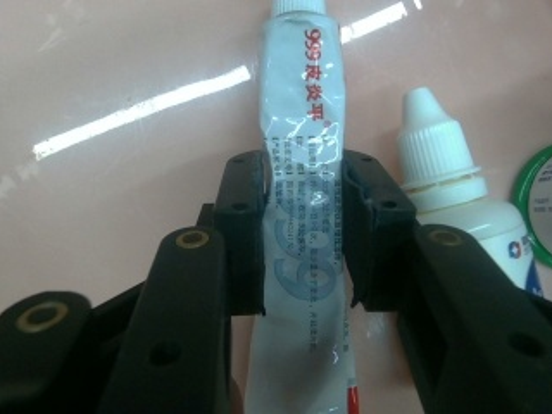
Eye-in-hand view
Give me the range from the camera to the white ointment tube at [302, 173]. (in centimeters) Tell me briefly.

The estimated depth of the white ointment tube at [302, 173] from the camera is 8.8 centimeters.

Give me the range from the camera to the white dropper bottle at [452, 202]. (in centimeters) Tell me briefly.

The estimated depth of the white dropper bottle at [452, 202] from the camera is 8.8 centimeters.

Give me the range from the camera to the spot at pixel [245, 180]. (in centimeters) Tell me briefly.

The estimated depth of the spot at pixel [245, 180] from the camera is 8.6 centimeters.

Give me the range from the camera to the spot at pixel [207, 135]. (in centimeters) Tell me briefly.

The estimated depth of the spot at pixel [207, 135] from the camera is 11.0 centimeters.

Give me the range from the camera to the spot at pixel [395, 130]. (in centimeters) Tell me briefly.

The estimated depth of the spot at pixel [395, 130] from the camera is 11.2 centimeters.

